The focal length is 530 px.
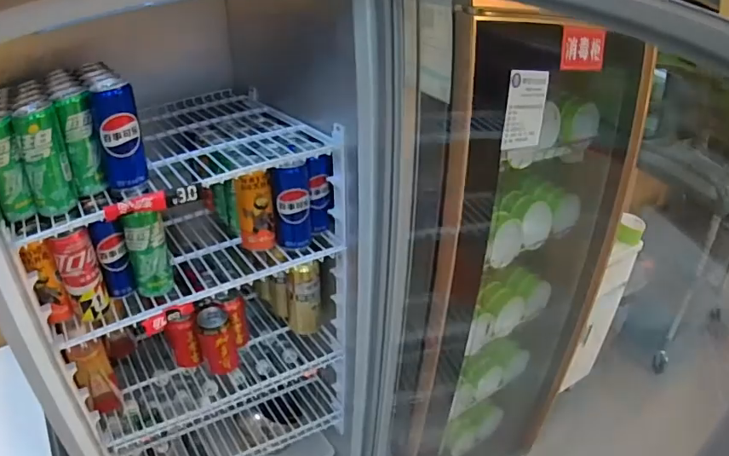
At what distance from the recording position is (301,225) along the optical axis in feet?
2.748

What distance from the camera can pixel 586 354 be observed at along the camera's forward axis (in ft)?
6.158

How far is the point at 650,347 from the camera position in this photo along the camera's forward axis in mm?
2068

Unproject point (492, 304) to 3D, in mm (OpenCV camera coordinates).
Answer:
(298, 165, 1181)

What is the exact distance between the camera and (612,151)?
1041mm

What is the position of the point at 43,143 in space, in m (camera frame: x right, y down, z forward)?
(-0.377, -0.124, 0.547)

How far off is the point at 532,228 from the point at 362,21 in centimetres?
61.2

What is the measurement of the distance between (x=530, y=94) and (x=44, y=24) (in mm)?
625

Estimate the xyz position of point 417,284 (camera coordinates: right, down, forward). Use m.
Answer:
(0.086, 0.089, 0.850)

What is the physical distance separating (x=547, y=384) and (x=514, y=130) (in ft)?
2.887

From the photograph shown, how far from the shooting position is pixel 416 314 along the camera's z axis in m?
0.867

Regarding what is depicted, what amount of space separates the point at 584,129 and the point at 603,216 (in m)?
0.195

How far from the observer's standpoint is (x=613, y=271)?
1712mm

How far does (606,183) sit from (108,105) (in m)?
0.958

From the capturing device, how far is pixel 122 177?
2.085ft

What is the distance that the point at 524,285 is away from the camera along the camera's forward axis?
120.5 cm

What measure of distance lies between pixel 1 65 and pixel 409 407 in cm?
101.6

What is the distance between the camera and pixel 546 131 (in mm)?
1024
